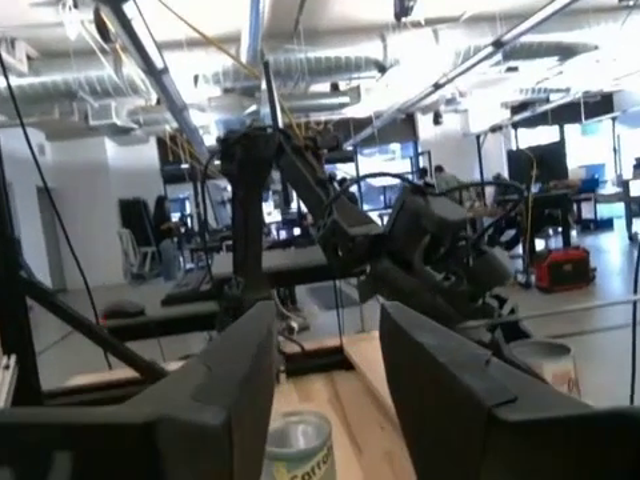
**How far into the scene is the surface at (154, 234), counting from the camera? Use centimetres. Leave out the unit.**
509.5

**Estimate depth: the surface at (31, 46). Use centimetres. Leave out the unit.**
373.8

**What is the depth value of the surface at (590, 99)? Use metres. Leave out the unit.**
5.233

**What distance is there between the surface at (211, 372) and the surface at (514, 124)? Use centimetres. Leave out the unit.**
582.5

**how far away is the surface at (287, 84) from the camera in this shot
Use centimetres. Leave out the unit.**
443.1

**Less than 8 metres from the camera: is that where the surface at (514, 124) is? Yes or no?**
Yes

